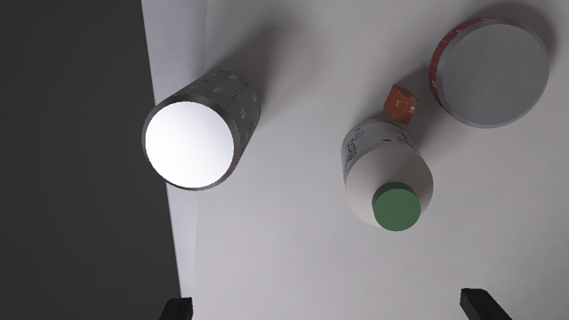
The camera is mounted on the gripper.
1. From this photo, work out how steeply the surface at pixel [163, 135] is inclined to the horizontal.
0°
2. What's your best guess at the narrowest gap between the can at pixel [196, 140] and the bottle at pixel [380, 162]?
7.6 centimetres
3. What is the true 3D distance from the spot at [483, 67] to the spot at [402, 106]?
6.9 centimetres
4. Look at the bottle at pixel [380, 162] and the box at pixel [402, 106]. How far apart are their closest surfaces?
0.9 centimetres
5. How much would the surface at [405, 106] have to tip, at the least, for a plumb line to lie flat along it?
90°
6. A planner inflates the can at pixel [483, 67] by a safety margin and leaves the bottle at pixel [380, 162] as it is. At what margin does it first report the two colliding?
3.6 centimetres
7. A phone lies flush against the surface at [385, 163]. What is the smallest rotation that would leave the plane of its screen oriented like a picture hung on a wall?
36°
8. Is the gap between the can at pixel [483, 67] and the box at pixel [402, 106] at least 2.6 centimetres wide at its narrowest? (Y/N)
N
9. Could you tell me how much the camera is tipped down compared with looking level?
72°
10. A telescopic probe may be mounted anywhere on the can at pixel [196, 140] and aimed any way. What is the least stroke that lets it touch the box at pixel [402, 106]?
10.5 centimetres
